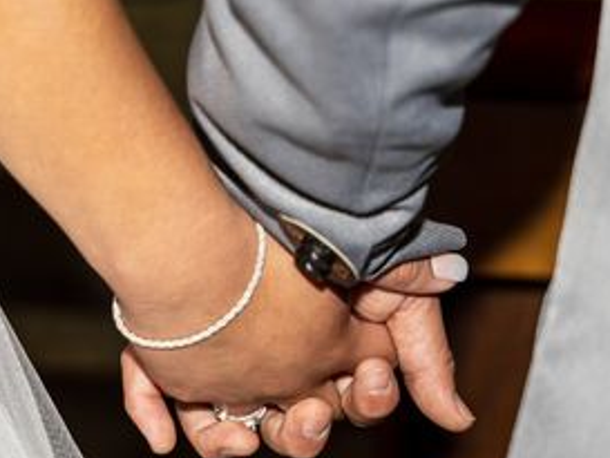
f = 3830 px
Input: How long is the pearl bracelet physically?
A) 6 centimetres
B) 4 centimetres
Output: A) 6 centimetres
